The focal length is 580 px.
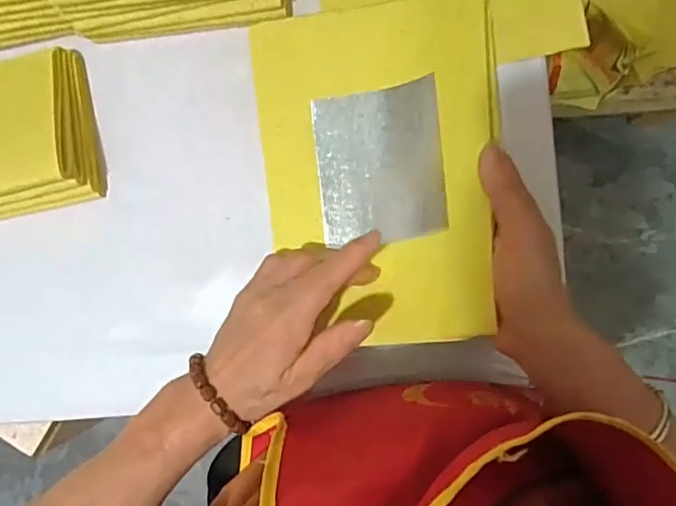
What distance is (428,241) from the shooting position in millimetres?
361

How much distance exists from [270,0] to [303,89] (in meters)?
0.087

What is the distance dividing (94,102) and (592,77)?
2.906 ft

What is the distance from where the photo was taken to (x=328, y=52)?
0.406 m

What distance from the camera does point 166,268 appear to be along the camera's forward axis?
0.522 m

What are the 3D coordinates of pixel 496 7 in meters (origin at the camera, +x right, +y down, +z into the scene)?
(0.122, -0.188, 0.450)

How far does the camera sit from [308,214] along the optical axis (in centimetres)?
40.0

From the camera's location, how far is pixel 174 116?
0.492m

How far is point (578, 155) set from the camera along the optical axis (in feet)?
4.235

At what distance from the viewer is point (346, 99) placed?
1.315 feet

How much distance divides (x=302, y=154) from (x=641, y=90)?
1.069m

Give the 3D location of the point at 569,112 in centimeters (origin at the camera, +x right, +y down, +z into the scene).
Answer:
(48.7, -29.4, 121.8)

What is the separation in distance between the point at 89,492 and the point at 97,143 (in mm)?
277

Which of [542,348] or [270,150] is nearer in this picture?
[542,348]

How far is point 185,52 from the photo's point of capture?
47.8 cm

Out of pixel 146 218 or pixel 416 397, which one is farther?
pixel 146 218

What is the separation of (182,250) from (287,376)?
0.770 ft

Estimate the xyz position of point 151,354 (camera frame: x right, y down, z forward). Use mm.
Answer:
(-170, 93, 527)

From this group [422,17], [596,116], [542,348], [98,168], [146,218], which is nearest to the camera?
[542,348]

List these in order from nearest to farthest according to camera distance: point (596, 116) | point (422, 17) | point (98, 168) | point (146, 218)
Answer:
point (422, 17) < point (98, 168) < point (146, 218) < point (596, 116)

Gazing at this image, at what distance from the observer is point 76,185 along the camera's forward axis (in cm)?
44.0

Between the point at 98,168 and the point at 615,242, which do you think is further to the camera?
the point at 615,242

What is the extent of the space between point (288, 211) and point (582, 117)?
1.042 metres
